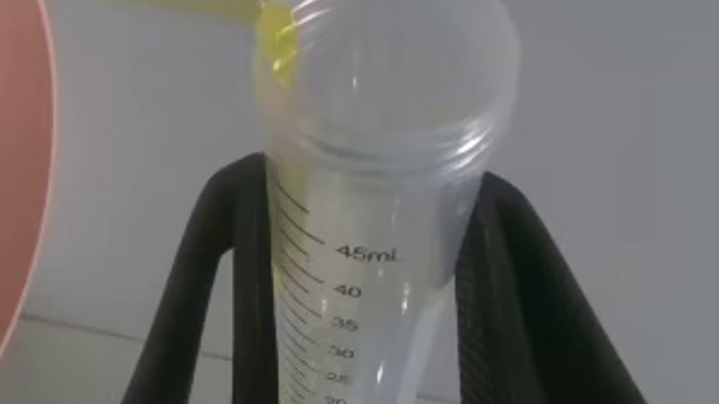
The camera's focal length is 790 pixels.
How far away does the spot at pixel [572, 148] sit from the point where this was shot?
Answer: Depth: 0.334 metres.
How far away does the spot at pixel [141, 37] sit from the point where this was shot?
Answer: Depth: 0.312 metres.
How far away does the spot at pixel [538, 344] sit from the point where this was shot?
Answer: Depth: 0.093 metres.
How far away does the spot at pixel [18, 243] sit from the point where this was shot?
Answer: Depth: 0.255 metres.
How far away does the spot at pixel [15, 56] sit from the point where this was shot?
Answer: Depth: 0.239 metres.
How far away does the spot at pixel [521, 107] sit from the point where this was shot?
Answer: Depth: 0.323 metres.
